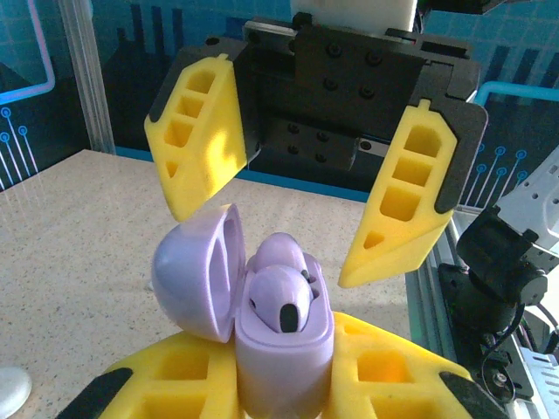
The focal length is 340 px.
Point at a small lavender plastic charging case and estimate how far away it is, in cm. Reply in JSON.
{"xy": [203, 278], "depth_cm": 6.1}
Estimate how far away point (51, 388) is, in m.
0.326
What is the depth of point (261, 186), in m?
0.696
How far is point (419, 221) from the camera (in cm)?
10.3
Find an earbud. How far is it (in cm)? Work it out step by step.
Location: (280, 292)
Opposite edges: (280, 265), (280, 332)
Span in pixels = 332 − 265 = 67 px
True span ≈ 1.4 cm
Depth = focal length × true span / span in pixels = 340 × 1.4 / 67 = 7.1 cm
